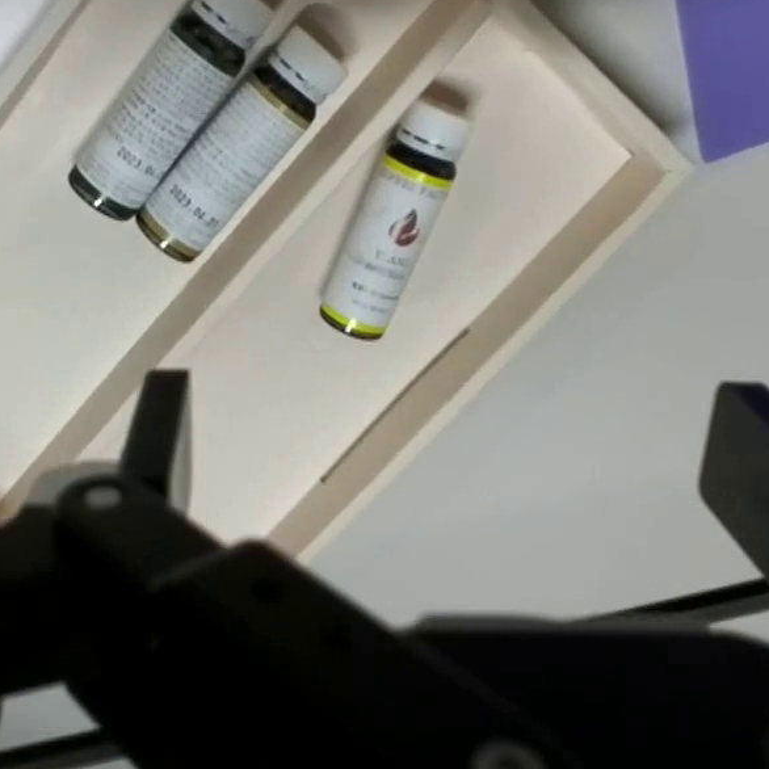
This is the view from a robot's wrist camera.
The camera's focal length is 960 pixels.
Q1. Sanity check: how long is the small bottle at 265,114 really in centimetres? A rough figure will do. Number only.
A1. 8

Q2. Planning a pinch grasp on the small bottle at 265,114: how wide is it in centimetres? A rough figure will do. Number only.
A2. 2

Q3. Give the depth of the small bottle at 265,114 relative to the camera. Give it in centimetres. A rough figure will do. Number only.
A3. 28

